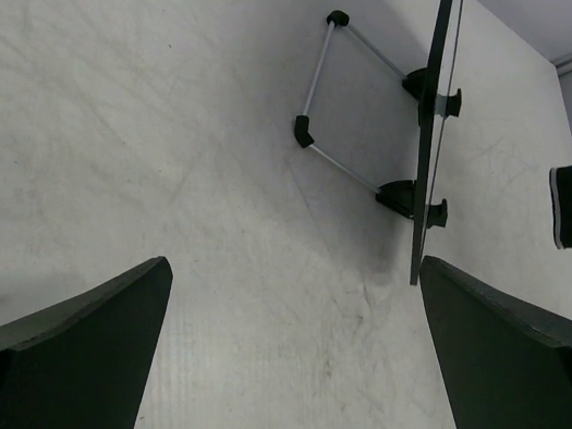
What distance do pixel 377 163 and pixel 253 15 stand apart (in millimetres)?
165

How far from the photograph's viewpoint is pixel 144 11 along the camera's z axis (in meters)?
0.279

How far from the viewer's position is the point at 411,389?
13.59 inches

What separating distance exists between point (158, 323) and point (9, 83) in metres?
0.164

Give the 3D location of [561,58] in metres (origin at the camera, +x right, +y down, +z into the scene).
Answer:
(0.533, -0.302, 0.804)

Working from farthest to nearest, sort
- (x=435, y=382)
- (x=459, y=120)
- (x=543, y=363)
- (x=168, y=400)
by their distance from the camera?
(x=459, y=120) > (x=435, y=382) > (x=168, y=400) > (x=543, y=363)

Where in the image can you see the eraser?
(567,206)

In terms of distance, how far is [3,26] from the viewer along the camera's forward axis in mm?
224

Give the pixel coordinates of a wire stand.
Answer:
(303, 132)

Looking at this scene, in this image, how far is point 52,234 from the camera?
8.48 inches

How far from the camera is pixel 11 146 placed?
21.4cm

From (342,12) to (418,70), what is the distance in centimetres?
10.2

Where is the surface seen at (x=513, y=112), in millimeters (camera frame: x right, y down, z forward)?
(345, -154, 634)

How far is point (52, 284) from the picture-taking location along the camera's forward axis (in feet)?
0.689

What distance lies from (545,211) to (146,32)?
0.594 m

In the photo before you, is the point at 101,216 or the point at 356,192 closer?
the point at 101,216

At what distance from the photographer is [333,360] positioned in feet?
0.998

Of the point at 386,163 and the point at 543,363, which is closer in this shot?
the point at 543,363

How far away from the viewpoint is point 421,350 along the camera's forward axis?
0.365 m

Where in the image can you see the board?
[437,113]
